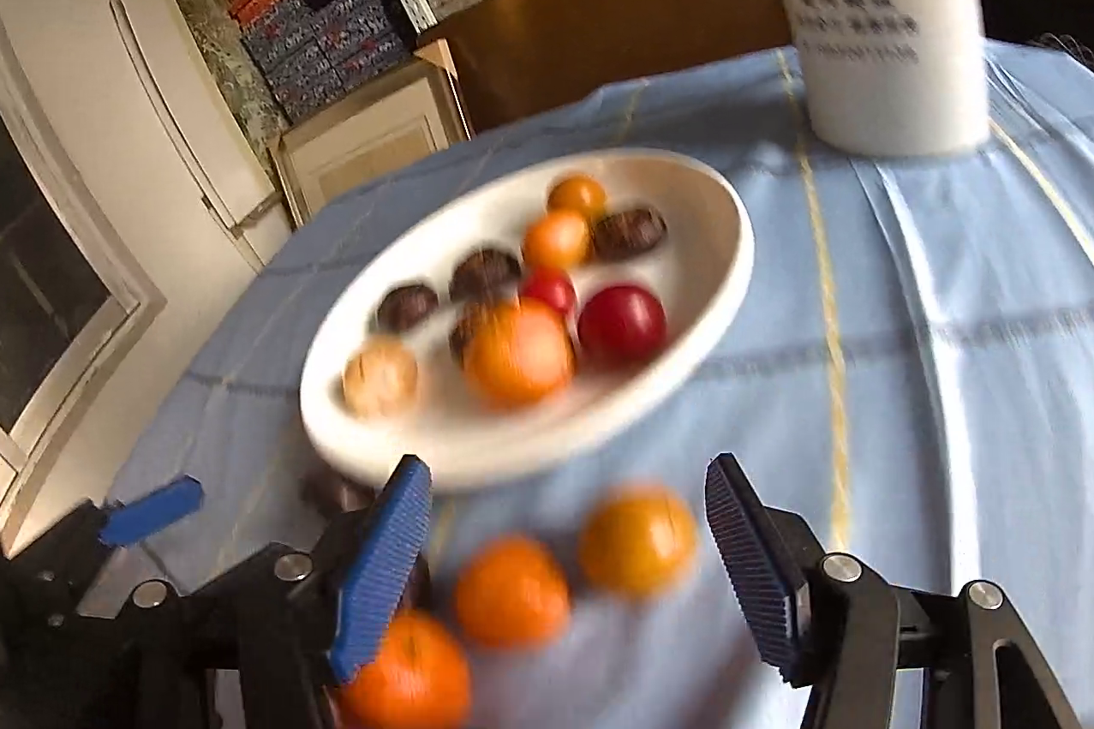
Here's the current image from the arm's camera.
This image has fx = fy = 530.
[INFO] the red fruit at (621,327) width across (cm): 4
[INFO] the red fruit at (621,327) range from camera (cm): 21
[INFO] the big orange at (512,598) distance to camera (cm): 15
